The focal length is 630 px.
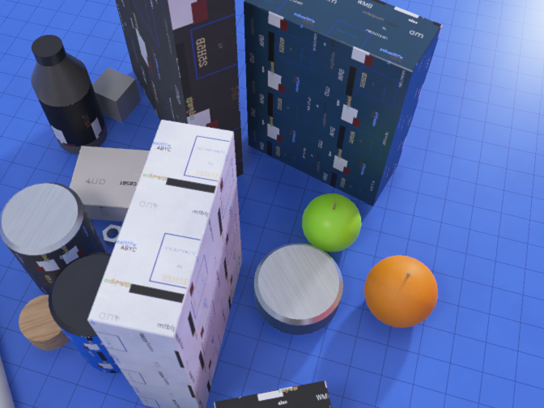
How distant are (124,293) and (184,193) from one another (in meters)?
0.081

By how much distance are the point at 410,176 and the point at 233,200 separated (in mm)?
264

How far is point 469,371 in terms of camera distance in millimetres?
591

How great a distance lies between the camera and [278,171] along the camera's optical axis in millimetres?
705

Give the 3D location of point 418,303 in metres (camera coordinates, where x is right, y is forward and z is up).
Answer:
(0.131, 0.568, -0.089)

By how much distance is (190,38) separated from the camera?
501mm

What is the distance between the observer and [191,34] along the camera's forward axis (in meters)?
0.498

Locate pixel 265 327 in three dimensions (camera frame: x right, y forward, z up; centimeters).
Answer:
(-0.6, 61.1, -12.0)

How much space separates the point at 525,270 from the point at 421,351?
0.144 m

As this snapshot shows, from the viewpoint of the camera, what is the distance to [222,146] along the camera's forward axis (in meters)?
0.451

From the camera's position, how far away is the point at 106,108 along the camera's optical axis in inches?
28.64

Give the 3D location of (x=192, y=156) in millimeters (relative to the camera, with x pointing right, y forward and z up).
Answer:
(-57, 446, 34)

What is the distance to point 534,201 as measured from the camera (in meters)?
0.688

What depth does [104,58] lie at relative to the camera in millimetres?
790

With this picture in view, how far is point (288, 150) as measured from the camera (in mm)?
685

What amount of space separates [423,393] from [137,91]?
0.455 meters

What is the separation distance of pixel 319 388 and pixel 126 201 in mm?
277
